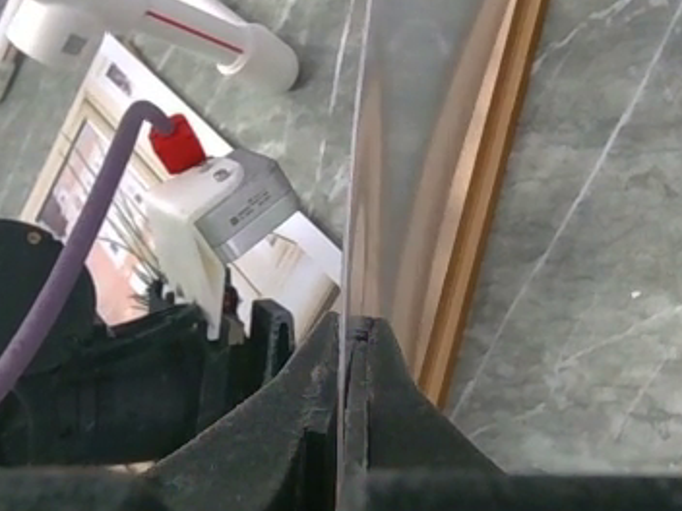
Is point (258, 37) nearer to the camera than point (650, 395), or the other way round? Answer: point (650, 395)
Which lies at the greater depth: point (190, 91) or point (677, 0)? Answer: point (190, 91)
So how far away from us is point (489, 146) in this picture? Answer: 42.0 cm
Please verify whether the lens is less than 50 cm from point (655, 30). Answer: yes
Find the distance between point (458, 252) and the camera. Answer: 41.9 cm
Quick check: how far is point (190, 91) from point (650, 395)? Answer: 39.5 cm
